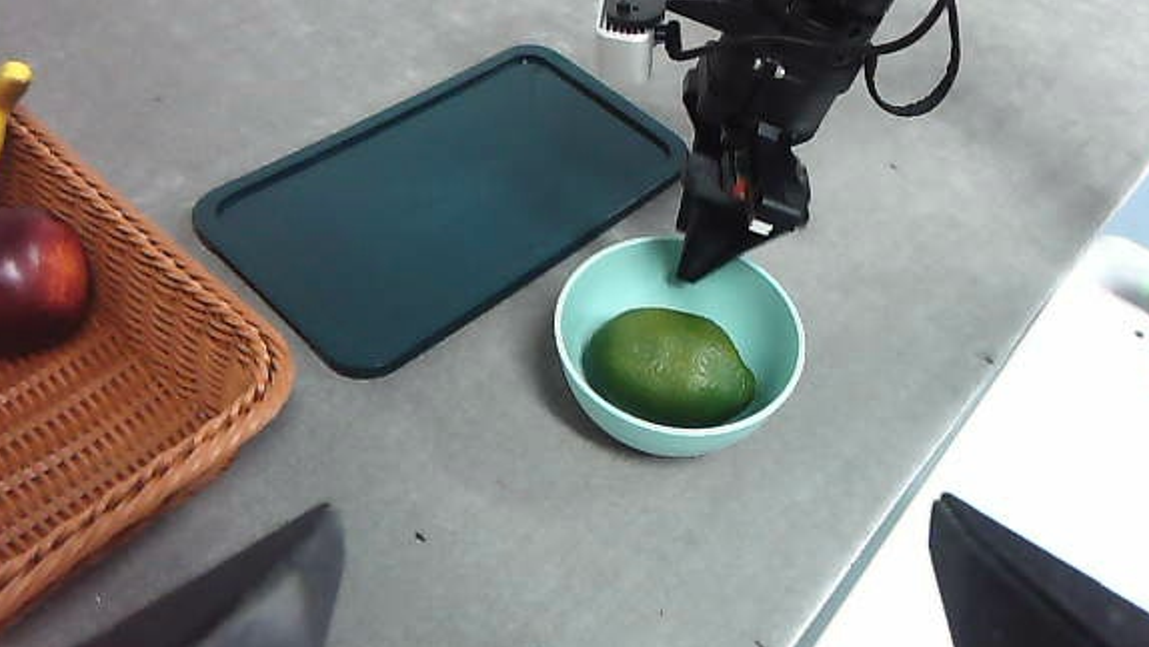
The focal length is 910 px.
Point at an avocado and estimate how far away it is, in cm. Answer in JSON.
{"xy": [669, 367], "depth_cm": 43.3}
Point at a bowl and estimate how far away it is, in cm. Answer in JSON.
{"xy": [769, 395], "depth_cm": 44.0}
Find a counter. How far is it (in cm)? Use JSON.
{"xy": [487, 607], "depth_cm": 39.3}
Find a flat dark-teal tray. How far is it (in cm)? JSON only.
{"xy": [387, 225], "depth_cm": 52.4}
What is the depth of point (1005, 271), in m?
0.563
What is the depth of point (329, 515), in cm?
11.9
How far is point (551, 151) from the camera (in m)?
0.581
